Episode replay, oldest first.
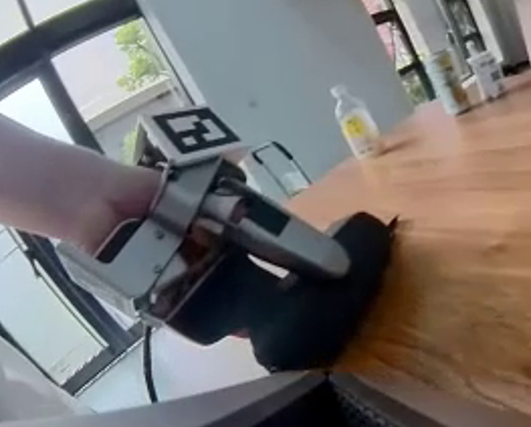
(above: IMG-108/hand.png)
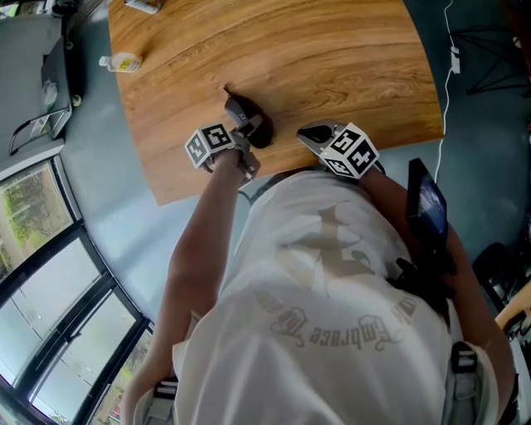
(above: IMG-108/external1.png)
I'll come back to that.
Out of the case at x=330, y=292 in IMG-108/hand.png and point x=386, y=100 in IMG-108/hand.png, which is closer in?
case at x=330, y=292 in IMG-108/hand.png
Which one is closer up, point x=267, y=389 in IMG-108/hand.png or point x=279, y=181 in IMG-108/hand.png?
point x=267, y=389 in IMG-108/hand.png
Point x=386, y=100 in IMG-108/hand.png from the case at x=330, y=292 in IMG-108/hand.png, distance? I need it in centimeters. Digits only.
334
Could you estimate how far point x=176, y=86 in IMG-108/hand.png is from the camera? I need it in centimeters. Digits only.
269
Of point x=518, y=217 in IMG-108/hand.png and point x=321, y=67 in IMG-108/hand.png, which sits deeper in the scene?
point x=321, y=67 in IMG-108/hand.png
